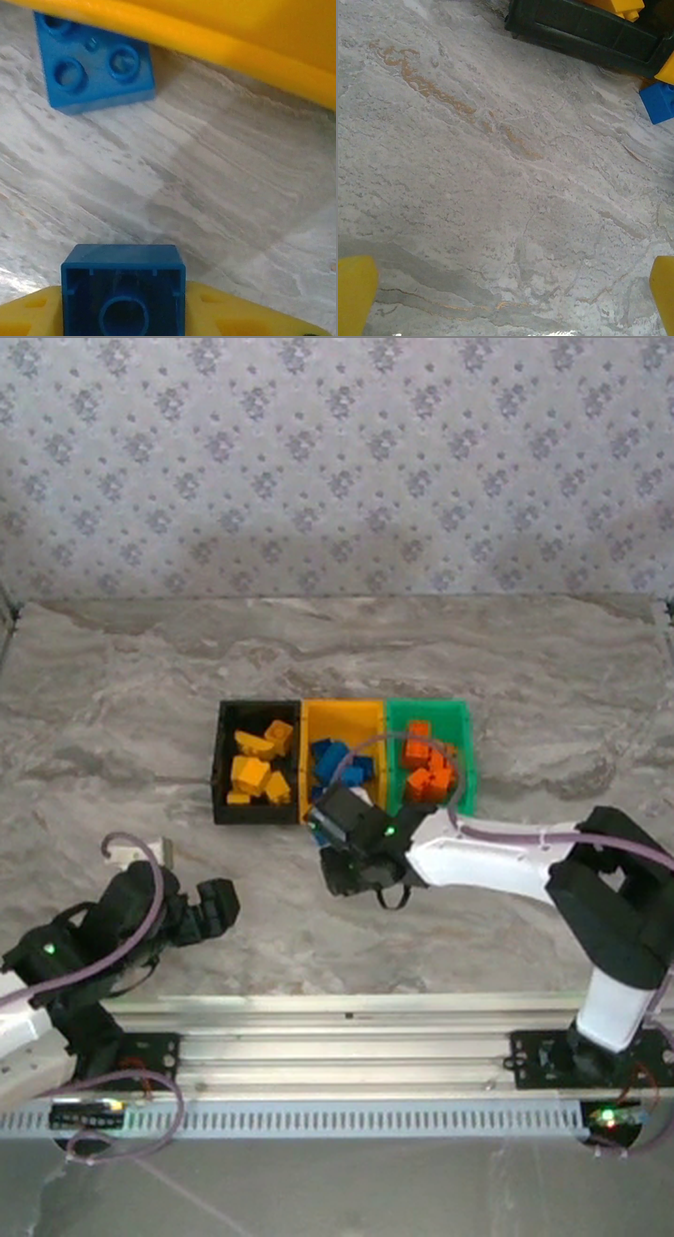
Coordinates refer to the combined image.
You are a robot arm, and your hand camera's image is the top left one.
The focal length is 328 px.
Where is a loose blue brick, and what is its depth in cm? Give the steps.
Position in the image: (93, 63)
Opposite edges: (43, 65), (148, 47)
Size in pixels = sqrt((148 - 43)**2 + (65 - 47)**2) = 107 px
True size ~ 3.1 cm
Depth = focal length * true size / size in pixels = 328 * 3.1 / 107 = 9.5 cm
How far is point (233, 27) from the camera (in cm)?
7.3
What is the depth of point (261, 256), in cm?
11.0
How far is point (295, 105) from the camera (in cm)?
10.6
